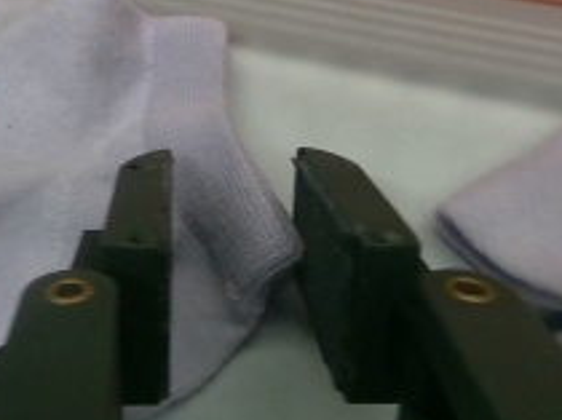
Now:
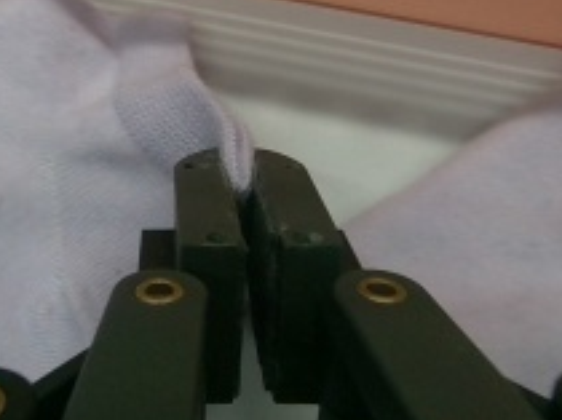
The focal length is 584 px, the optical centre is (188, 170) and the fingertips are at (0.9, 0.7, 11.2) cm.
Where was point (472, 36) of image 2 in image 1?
out of view
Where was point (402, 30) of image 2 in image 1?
[504, 6]
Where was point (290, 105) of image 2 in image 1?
[396, 78]
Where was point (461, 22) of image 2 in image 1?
out of view
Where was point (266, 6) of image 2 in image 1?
out of view
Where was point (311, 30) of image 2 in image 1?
[411, 7]
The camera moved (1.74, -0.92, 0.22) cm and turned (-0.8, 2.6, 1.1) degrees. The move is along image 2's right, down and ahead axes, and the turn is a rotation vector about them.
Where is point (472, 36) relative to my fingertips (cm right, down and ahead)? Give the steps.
Same point in image 1: out of view, so can't triangulate
Depth by eye ≈ 13.6 cm
Right of the camera = (x − centre x) × depth / focal length = (472 − 188) × 13.6 / 584 = 6.6 cm
Down from the camera = (y − centre y) × depth / focal length = (36 − 170) × 13.6 / 584 = -3.1 cm
From the fingertips = (right, down, depth) − fingertips = (6.6, -3.1, 13.6) − (0.9, 0.7, 11.2) = (5.7, -3.8, 2.4) cm
Between the fingers? no
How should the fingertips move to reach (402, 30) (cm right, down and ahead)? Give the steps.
Same point in image 1: (504, 6)
Lens distortion: small
Corrected for the turn = (504, 6) rotated by (0.8, -2.6, -1.1) degrees = (469, -5)
Disparity in x = 469 − 402 = 67 px
Pixels from centre = 469 − 188 = 281 px
Depth = (focal length × move right − pixels from centre × move ahead) / disparity = (584 × 1.74 − 281 × 0.22) / 67 = (1016.16 − 61.82) / 67 = 954.34 / 67 = 14.2 cm
Right of the camera = (x − centre x) × depth / focal length = (402 − 188) × 14.2 / 584 = 5.2 cm
Down from the camera = (y − centre y) × depth / focal length = (30 − 170) × 14.2 / 584 = -3.4 cm
From the fingertips = (right, down, depth) − fingertips = (5.2, -3.4, 14.2) − (0.9, 0.7, 11.2) = (4.3, -4.1, 3.0) cm
Between the fingers? no
